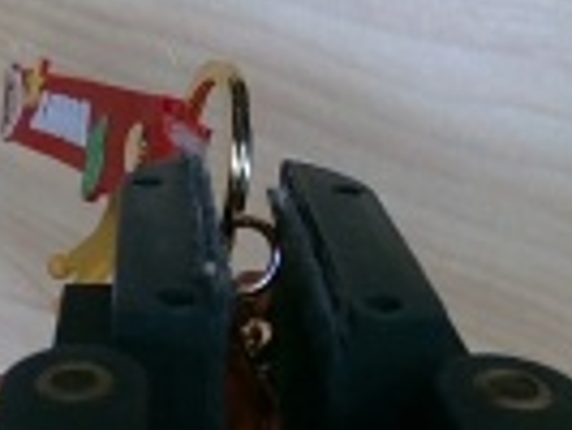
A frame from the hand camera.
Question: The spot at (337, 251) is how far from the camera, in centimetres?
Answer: I'd estimate 9.0 cm.

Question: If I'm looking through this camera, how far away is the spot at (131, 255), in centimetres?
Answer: Roughly 8.8 cm.

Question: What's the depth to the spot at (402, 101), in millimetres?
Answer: That's 291 mm.

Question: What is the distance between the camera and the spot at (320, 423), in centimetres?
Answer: Maybe 8.3 cm.

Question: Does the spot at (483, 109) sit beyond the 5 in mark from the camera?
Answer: Yes

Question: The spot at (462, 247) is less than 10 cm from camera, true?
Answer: No

